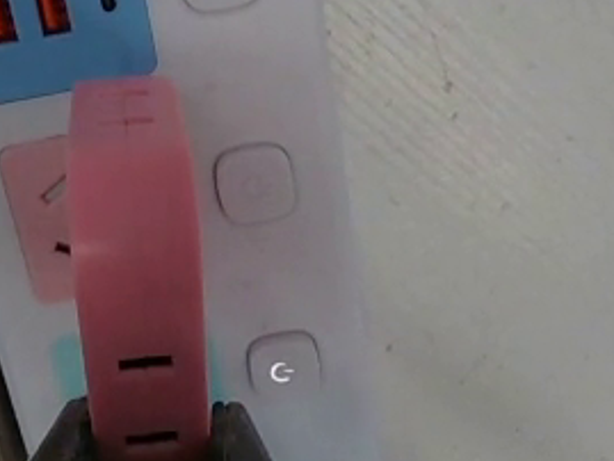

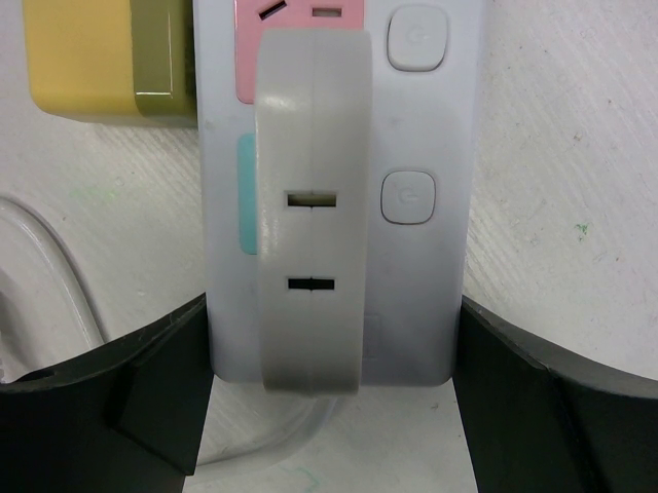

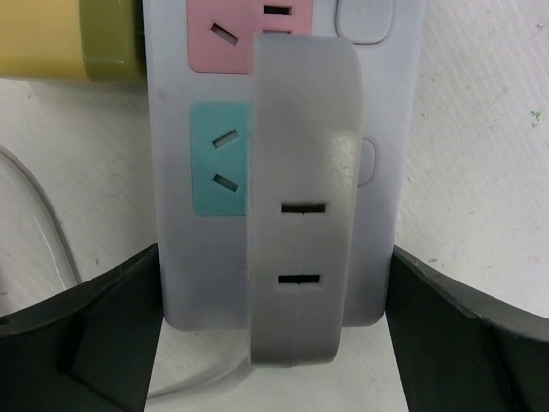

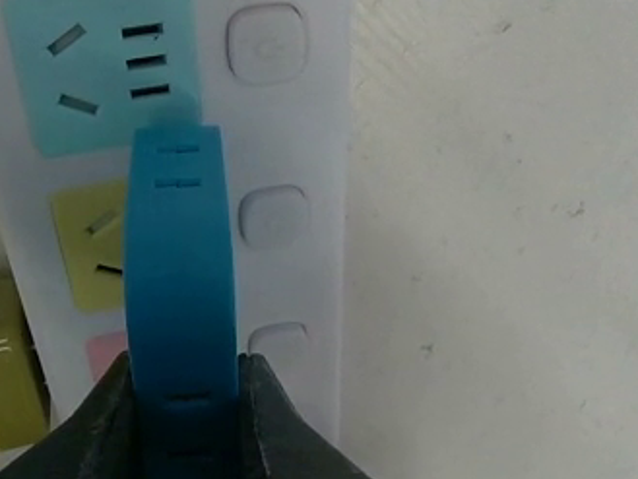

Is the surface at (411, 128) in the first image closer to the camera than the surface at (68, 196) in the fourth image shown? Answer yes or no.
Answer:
No
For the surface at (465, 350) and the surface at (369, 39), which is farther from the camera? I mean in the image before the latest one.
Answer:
surface at (369, 39)
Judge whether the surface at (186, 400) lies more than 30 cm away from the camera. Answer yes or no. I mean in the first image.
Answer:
No
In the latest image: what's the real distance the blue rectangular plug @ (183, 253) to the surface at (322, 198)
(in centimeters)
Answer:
6.0
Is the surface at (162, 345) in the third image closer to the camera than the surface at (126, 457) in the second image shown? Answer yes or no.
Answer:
No
